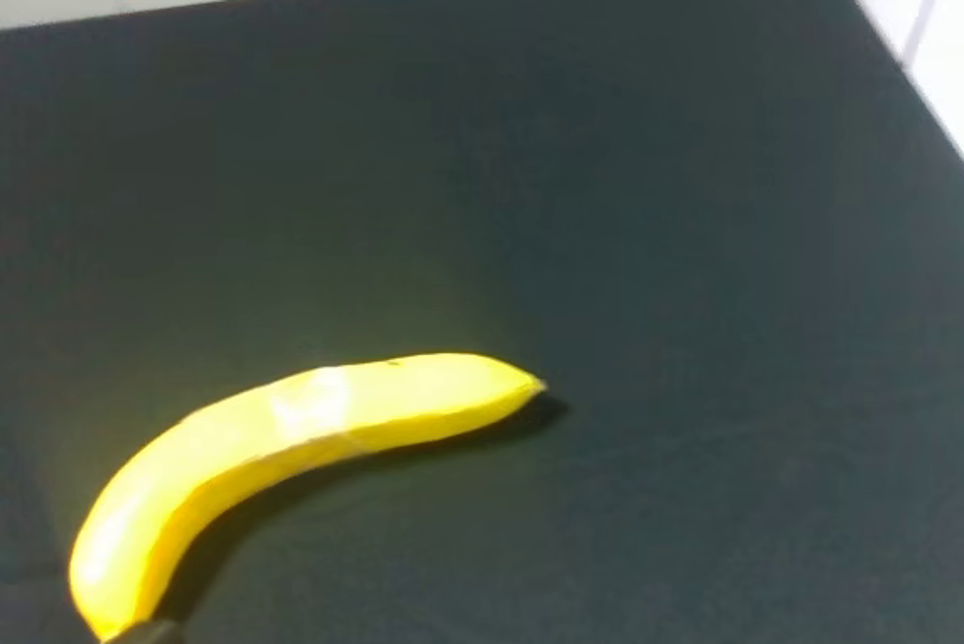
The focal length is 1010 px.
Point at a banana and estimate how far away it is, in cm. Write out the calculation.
Location: (294, 425)
Edges: (69, 572), (459, 353)
Size in the image = sqrt((459 - 69)^2 + (572 - 353)^2) = 447 px
Physical size ≈ 16.6 cm
Distance = focal length * physical size / size in the image = 1010 * 16.6 / 447 = 37.5 cm
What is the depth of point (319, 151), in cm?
54.4
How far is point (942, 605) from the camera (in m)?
0.393
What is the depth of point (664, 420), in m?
0.441
